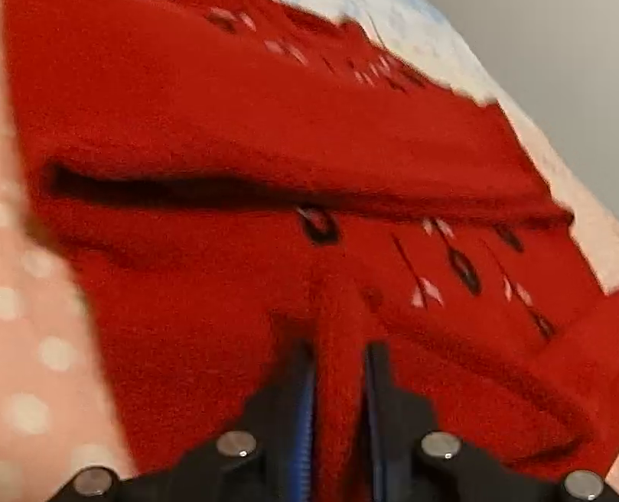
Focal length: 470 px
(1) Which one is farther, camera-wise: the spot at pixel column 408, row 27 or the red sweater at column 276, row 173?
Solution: The spot at pixel column 408, row 27.
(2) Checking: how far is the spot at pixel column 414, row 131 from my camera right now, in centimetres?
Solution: 27.5 cm.
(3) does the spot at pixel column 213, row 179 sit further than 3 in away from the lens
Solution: Yes.
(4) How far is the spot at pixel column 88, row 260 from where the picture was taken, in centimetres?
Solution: 12.1 cm.
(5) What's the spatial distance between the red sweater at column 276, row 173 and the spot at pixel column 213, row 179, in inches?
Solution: 0.9 in.
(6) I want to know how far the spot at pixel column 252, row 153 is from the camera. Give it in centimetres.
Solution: 15.3 cm.
